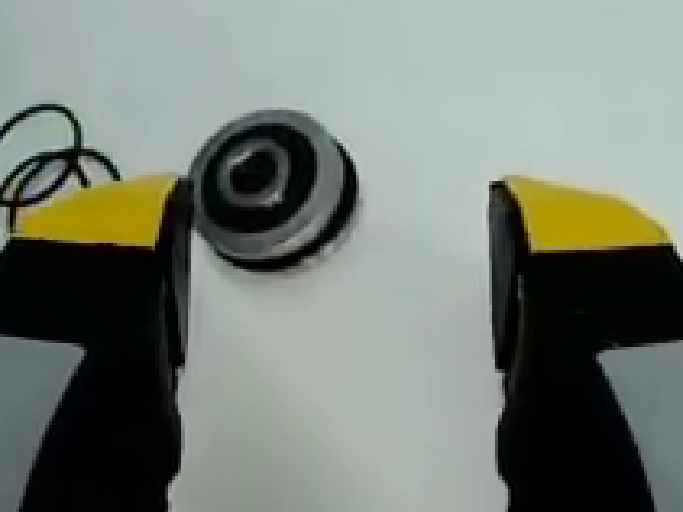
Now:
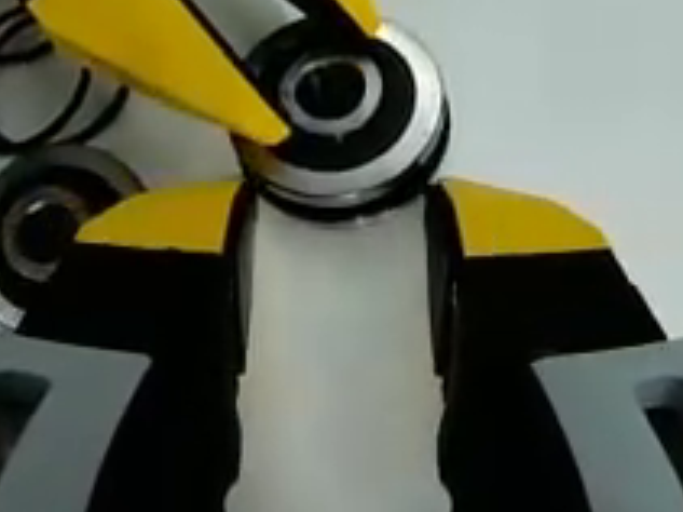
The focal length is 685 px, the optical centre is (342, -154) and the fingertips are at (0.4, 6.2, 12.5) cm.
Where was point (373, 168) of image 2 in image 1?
[291, 230]
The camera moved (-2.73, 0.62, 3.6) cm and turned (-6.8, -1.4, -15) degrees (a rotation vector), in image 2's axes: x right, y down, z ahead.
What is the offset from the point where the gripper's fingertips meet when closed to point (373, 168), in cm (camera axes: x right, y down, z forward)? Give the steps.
Same point in image 1: (291, 230)
Lens distortion: too large to triangulate
Depth: about 11.1 cm
Right of the camera: about 0.5 cm
Down from the camera: about 5.7 cm
Offset = (right, down, depth) - fingertips = (0.5, 5.7, 11.1) - (0.4, 6.2, 12.5) = (0.1, -0.5, -1.4) cm
Is that point where the fingertips would close? yes
